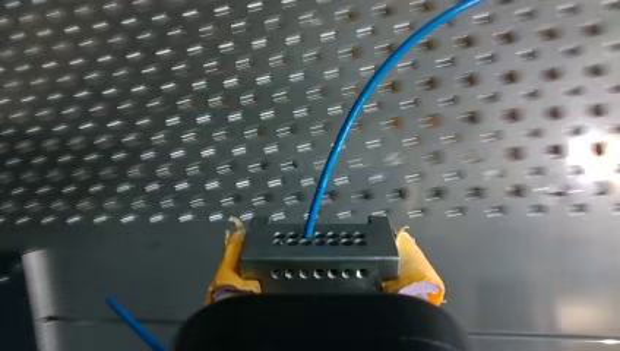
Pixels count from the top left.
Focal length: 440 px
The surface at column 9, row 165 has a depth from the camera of 29.2 centimeters.
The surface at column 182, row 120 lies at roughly 26.4 centimeters from the camera.
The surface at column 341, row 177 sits 24.8 centimeters from the camera.
